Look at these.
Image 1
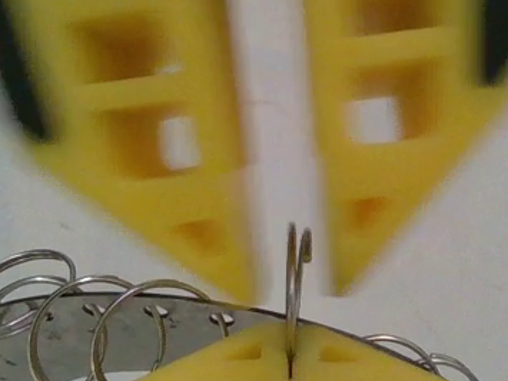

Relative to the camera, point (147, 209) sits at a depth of 7.5 cm.
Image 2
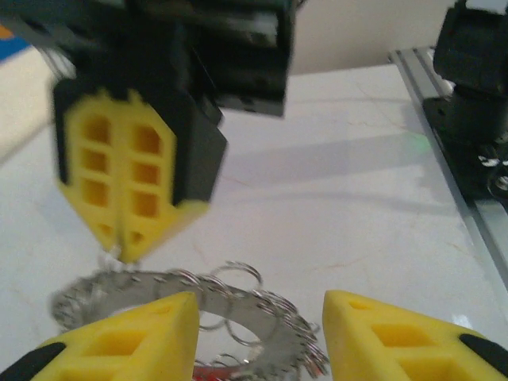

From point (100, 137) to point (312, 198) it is 27.1 cm.
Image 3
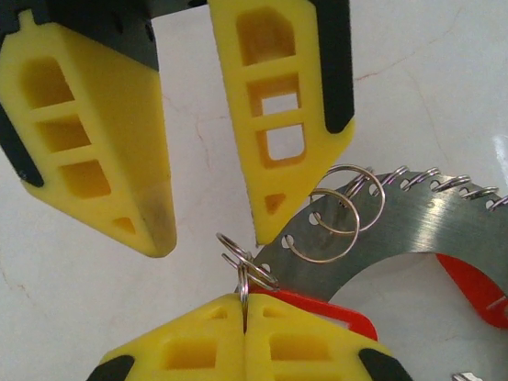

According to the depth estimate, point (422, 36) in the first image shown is 6.3 cm from the camera.
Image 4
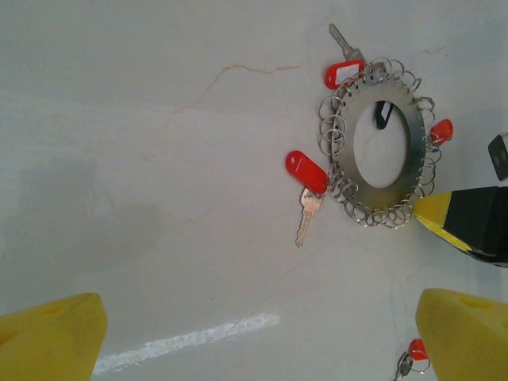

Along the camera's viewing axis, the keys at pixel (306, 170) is 25.8 cm out.
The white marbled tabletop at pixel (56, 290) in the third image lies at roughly 22.5 cm from the camera.
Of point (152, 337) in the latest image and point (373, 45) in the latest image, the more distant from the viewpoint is point (373, 45) in the latest image.
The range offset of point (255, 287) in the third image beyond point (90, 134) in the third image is 2.7 cm.
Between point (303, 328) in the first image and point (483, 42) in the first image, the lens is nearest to point (483, 42) in the first image.
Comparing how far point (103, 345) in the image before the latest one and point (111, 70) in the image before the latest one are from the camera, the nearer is point (111, 70) in the image before the latest one.
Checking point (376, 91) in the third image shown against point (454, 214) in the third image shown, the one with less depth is point (454, 214) in the third image shown.
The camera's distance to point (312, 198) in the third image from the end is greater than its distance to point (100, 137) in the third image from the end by 23.9 cm.
